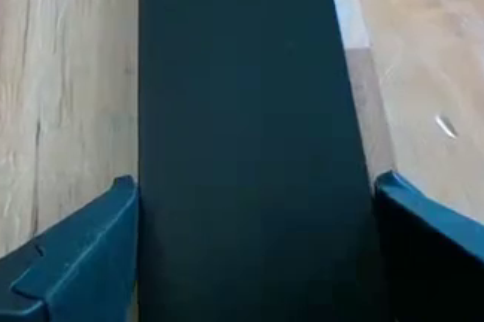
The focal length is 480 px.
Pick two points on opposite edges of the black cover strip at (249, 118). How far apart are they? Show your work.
Physical span ≈ 4.2 cm
Opposite edges: (140, 119), (355, 118)
Span in the image = √((355 − 140)² + (119 − 118)²) = 215 px
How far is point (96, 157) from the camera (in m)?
0.104
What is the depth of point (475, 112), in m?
0.098
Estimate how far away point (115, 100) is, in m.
0.108
